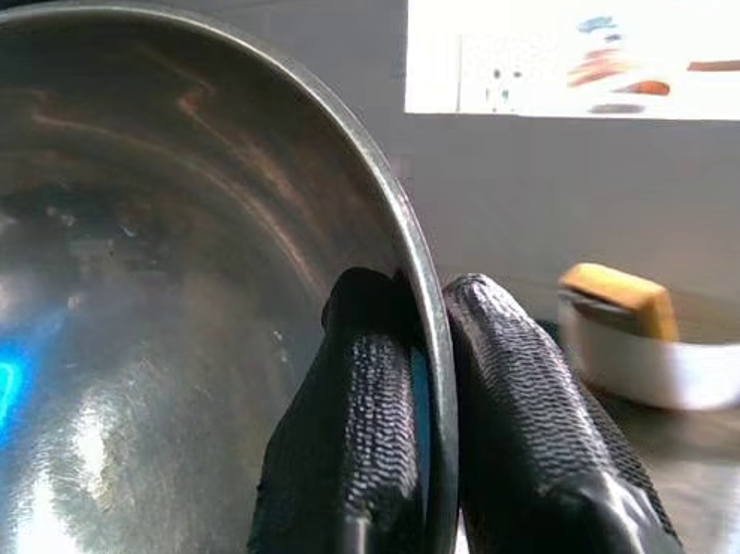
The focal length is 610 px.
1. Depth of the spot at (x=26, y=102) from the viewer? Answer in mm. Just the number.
122
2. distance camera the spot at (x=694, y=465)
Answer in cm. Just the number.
34.8
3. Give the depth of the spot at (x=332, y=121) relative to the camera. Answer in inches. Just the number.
3.5
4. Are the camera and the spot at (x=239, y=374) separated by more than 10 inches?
no
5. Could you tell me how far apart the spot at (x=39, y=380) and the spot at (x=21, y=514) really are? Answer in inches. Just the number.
1.1
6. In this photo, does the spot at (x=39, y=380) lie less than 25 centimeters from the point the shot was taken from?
yes
